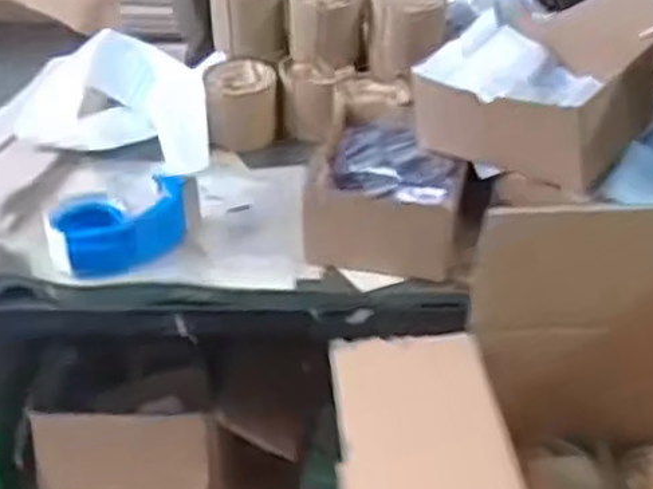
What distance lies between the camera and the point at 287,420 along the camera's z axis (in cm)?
108.7

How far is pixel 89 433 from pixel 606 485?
1.930 feet

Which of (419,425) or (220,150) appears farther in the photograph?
(220,150)

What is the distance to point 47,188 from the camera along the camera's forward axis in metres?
1.021

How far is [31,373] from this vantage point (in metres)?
1.140

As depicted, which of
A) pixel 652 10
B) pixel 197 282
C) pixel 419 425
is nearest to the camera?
pixel 419 425

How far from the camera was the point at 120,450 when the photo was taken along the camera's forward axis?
1.064m

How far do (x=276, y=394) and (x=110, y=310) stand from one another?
10.56 inches

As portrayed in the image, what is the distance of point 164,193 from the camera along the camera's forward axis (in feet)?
3.046

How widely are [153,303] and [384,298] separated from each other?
0.225m

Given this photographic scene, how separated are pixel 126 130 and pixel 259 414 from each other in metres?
0.396

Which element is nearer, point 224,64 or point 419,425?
point 419,425

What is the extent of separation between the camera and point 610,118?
853 millimetres

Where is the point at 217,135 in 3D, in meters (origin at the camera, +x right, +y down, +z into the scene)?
(-0.129, -0.128, 1.093)

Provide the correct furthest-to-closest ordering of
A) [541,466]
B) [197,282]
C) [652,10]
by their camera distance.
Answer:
[652,10], [197,282], [541,466]

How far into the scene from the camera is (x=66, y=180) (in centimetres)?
103.8

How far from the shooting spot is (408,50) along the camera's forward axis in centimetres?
109.6

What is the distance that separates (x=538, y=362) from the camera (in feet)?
2.681

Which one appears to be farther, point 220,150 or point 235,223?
point 220,150

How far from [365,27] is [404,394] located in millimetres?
585

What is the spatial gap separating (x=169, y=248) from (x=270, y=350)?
7.74 inches

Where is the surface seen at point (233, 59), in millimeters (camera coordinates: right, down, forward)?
(-114, -228, 1142)

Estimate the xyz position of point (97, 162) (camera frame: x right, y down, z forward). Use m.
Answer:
(-0.263, -0.094, 1.055)
